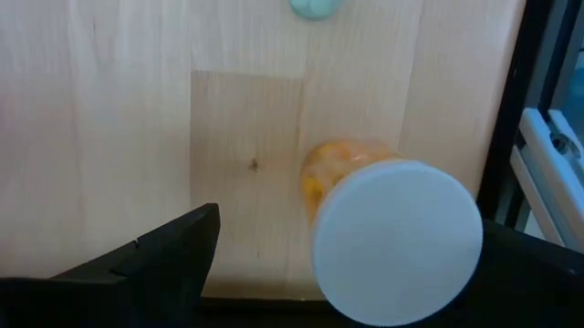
> From the camera, how far is pixel <223, 291> in mm?
149 millimetres
> Distance of pixel <405, 229> relative to pixel <563, 46> in mm?
133 millimetres
> Find the distance between pixel <191, 204> and the camera. (Unit: mm)
136 millimetres
> Tell me the distance from the camera to pixel <405, 229>. (Unit: mm)
73 millimetres
> What's the range from the camera to pixel <345, 271> in mm?
75 millimetres
> Identify whichever of pixel <563, 46> and pixel <162, 234> lies farther from the camera.
Pixel <563, 46>
> how far apart pixel <223, 291> and pixel <162, 234>
(Unit: mm)
84 millimetres
